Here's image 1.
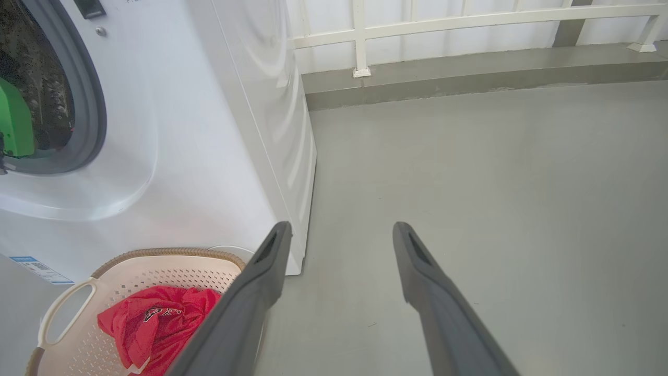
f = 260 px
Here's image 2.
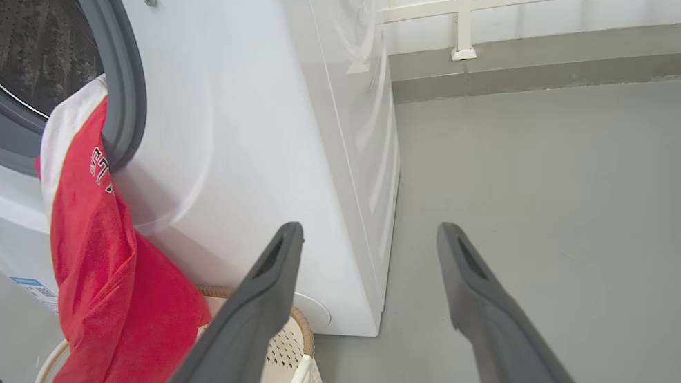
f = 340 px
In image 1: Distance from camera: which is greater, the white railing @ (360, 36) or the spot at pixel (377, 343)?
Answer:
The white railing @ (360, 36)
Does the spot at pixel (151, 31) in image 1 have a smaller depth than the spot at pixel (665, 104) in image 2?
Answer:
Yep
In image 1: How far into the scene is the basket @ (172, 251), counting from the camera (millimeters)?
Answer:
392 millimetres
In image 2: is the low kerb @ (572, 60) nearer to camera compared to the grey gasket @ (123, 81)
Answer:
Nope
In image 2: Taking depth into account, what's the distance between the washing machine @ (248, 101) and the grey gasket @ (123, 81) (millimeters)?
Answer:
104 millimetres
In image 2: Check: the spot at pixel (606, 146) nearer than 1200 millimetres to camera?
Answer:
Yep
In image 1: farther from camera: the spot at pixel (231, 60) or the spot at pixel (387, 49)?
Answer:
The spot at pixel (387, 49)
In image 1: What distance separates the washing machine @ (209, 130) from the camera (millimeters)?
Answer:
275 millimetres
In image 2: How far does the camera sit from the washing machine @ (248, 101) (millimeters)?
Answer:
255 millimetres
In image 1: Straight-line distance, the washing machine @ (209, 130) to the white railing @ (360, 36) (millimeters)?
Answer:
888 millimetres
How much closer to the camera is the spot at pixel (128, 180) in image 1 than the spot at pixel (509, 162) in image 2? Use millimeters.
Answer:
391 millimetres
